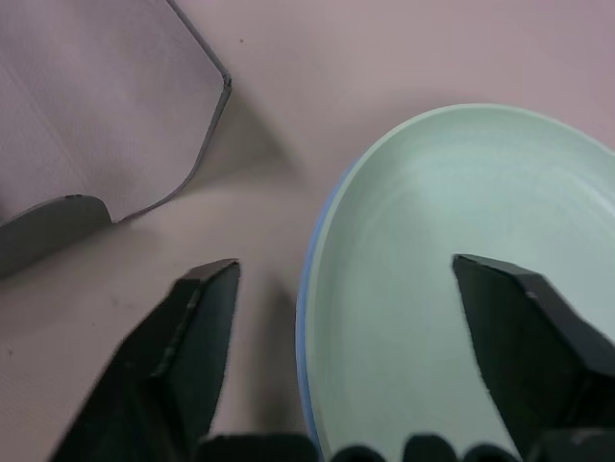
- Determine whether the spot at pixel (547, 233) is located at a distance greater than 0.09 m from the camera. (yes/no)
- yes
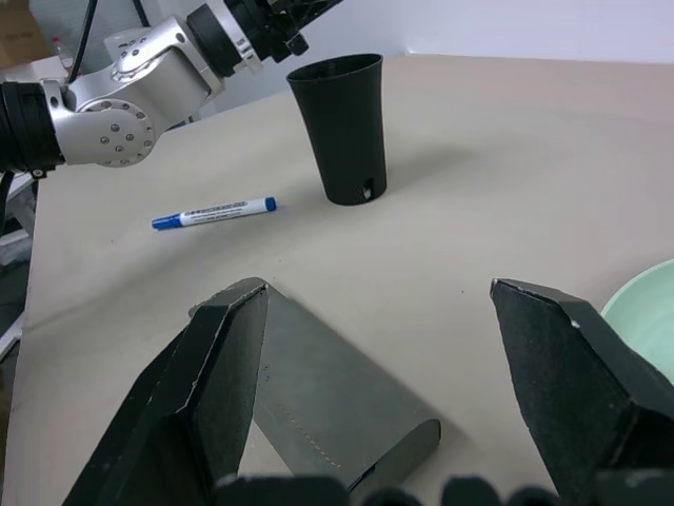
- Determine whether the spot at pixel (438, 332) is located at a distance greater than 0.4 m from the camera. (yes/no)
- no
